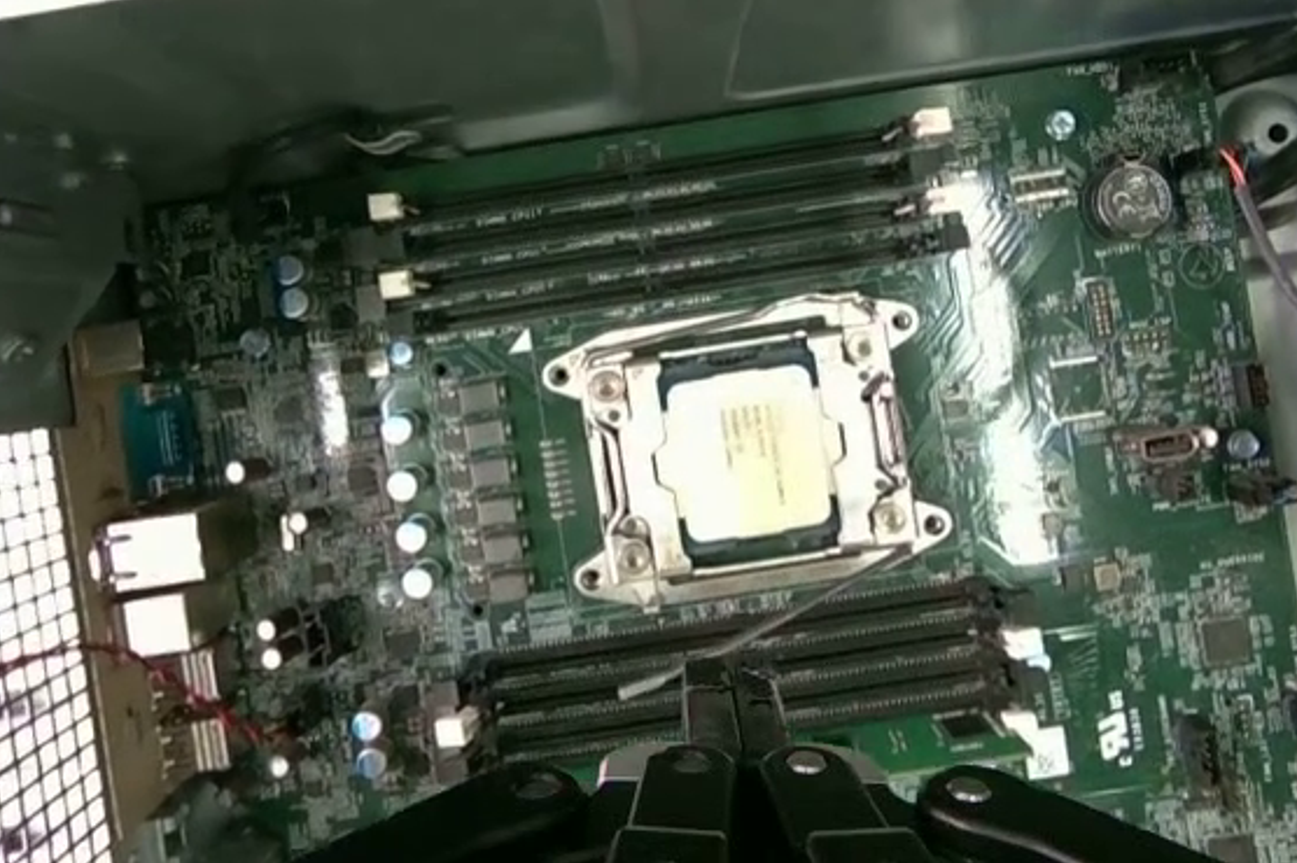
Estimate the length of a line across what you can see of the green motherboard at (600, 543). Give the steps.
Real size: about 28.4 cm
Edges: (238, 592), (1269, 455)
Size in the image = sqrt((1269 - 238)^2 + (592 - 455)^2) = 1040 px
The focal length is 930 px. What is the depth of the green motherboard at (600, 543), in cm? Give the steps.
Depth = focal length * real size / size in the image = 930 * 28.4 / 1040 = 25.4 cm
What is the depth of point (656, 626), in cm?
25.0
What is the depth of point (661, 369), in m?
0.25
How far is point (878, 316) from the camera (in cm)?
24.7
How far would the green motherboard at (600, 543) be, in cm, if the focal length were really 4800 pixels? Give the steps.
Depth = focal length * real size / size in the image = 4800 * 28.4 / 1040 = 131.1 cm
